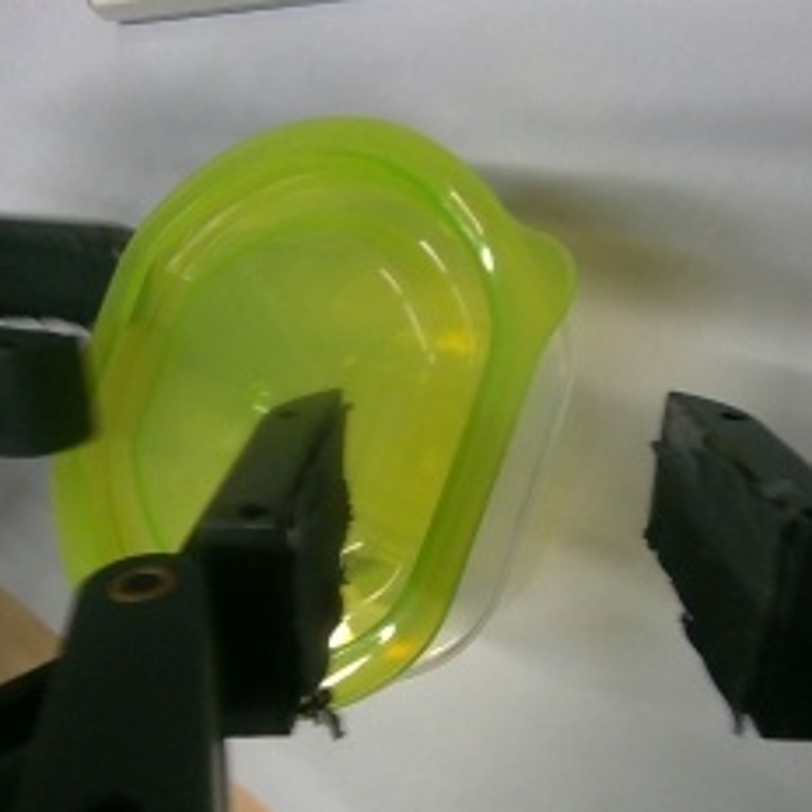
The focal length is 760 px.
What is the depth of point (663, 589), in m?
0.148
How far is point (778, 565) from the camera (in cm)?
7.1
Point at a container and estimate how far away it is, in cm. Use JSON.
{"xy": [330, 334], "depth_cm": 13.0}
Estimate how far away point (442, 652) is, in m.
0.170
